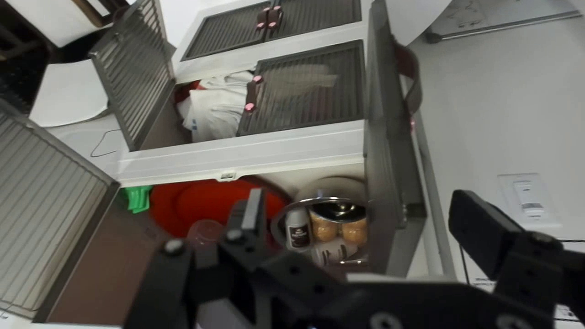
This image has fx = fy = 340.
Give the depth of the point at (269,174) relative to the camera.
About 48.8 cm

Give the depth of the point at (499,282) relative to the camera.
About 8.8 cm

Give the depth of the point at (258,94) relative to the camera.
About 58.2 cm

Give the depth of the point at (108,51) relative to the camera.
About 45.4 cm

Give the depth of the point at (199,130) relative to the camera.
About 71.4 cm

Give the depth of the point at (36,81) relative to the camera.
About 162.5 cm

